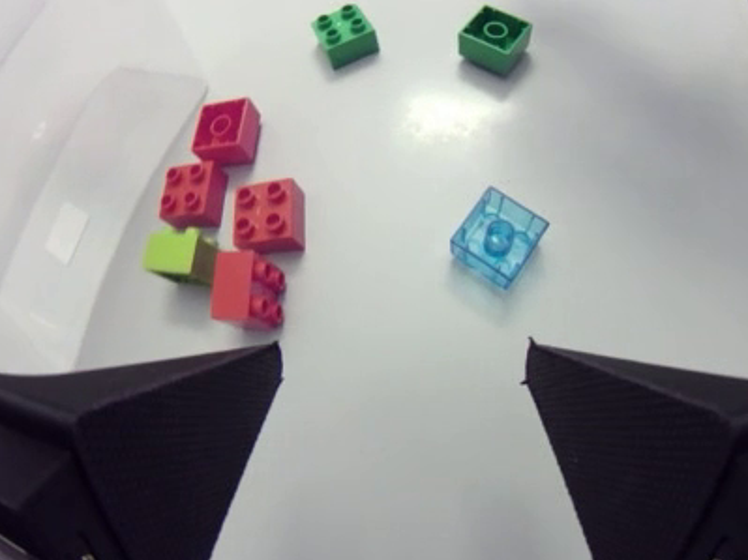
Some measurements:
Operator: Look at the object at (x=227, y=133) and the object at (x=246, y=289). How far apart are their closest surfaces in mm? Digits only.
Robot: 61
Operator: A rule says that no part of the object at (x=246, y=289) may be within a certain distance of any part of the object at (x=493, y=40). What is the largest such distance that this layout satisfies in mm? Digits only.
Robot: 153
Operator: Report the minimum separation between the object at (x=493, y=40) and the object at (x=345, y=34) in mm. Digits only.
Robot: 50
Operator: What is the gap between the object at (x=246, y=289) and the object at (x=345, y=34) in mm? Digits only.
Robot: 124
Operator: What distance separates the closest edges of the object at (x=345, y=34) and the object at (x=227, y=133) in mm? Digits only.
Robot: 52
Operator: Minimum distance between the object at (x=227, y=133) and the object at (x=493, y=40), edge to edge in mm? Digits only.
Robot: 119
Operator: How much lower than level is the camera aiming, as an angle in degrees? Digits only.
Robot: 73
